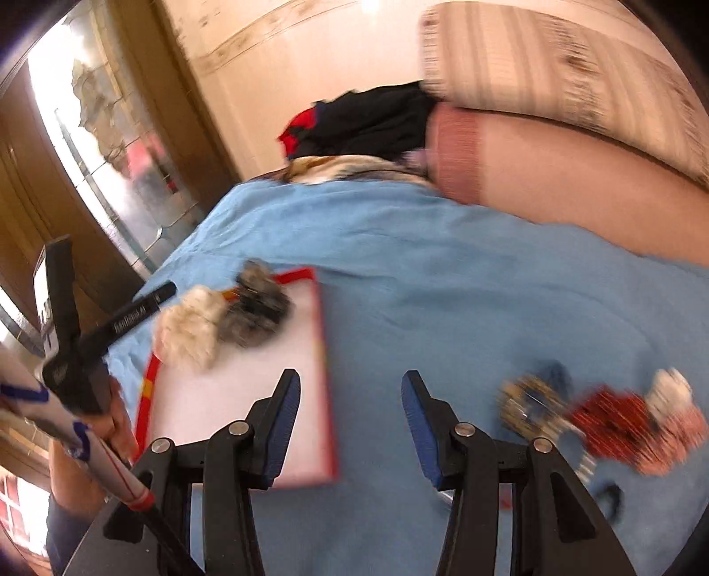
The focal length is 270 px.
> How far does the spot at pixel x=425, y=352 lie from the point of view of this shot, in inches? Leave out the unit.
10.7
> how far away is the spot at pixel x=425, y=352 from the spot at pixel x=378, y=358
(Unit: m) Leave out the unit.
0.050
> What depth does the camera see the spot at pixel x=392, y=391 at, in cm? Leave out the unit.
25.2
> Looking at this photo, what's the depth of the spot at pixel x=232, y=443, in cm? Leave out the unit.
6.5
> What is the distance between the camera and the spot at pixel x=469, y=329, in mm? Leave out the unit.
273
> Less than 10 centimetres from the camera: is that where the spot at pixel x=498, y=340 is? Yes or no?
No.
